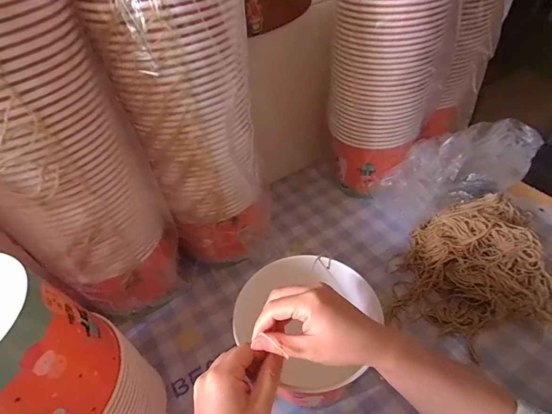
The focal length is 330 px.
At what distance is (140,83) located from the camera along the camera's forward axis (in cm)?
33.9

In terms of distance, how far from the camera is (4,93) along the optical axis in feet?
0.87

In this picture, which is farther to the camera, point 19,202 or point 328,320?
point 19,202

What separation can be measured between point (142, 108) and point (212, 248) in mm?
238

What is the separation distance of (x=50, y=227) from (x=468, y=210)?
23.88 inches

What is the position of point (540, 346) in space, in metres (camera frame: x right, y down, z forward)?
(0.369, 0.196, 0.445)

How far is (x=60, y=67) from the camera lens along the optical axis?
0.30 metres

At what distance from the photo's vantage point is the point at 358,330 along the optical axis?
0.886 feet

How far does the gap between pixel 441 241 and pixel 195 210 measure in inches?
15.37

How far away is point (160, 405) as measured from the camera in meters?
0.42

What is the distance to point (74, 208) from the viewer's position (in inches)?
13.71

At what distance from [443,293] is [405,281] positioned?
0.190 feet

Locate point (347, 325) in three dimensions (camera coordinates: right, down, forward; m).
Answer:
(0.059, 0.099, 0.268)

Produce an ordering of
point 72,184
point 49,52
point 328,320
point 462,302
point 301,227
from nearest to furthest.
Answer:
point 328,320, point 49,52, point 72,184, point 462,302, point 301,227

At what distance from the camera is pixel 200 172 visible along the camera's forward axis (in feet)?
1.39

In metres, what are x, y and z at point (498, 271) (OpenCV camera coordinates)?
(0.330, 0.098, 0.483)

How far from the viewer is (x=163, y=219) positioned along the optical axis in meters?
0.45

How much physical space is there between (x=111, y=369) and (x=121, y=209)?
18.0cm

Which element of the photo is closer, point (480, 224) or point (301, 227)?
point (480, 224)

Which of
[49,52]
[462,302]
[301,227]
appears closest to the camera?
[49,52]

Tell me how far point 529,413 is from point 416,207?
348mm

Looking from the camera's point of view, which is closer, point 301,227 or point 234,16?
point 234,16

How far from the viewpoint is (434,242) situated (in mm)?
534
